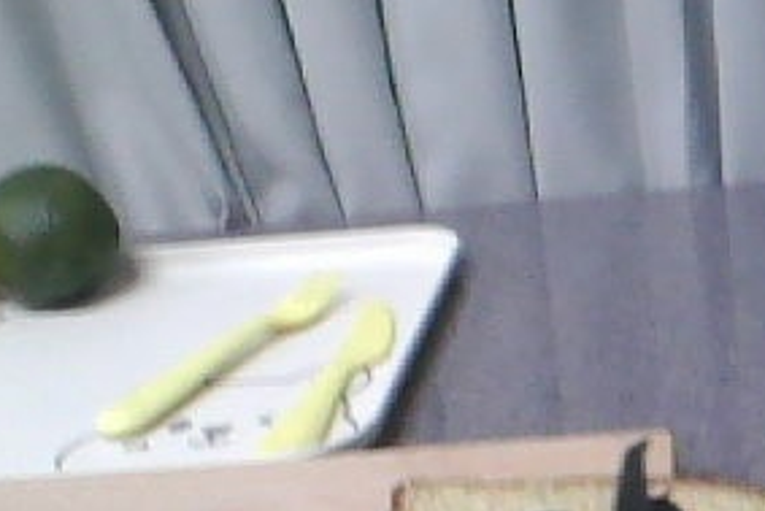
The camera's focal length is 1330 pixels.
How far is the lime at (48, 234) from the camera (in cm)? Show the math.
True span ≈ 6.7 cm
Edge pixels: (1, 282), (96, 186)
Apparent span = sqrt((96 - 1)^2 + (282 - 186)^2) = 135 px
Distance = focal length * true span / apparent span = 1330 * 6.7 / 135 = 66.0 cm
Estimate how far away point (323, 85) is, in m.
0.789
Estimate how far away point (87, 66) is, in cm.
79.6
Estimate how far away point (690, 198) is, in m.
0.773
